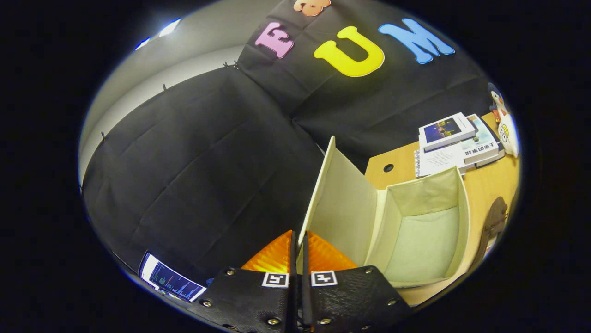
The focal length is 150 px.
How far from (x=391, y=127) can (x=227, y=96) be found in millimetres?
945

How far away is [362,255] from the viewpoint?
0.229 m

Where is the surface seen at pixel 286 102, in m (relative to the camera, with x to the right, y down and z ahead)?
(-0.084, -0.529, 0.905)

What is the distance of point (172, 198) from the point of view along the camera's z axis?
1.522ft

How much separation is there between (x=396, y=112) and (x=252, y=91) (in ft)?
2.804

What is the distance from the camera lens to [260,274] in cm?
6.5

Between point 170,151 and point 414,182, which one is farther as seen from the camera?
point 170,151

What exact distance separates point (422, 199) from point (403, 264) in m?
0.206

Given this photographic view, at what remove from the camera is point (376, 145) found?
2.656ft

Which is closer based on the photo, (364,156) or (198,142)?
(198,142)

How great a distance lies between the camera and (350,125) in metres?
0.816

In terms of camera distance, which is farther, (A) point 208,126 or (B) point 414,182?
(A) point 208,126

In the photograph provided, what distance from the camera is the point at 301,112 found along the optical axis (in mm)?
915

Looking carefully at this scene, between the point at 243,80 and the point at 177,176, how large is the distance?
2.594 ft

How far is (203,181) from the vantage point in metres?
0.574

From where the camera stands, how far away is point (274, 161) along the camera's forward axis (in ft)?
2.658

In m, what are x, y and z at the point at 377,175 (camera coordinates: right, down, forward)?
(0.384, 0.016, 0.674)

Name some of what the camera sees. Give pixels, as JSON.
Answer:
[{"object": "toy penguin", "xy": [505, 125]}, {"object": "wooden table", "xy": [490, 183]}, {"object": "dark brown shoe", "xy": [493, 221]}, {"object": "small lit screen", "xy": [171, 279]}, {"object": "box lid", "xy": [341, 203]}]
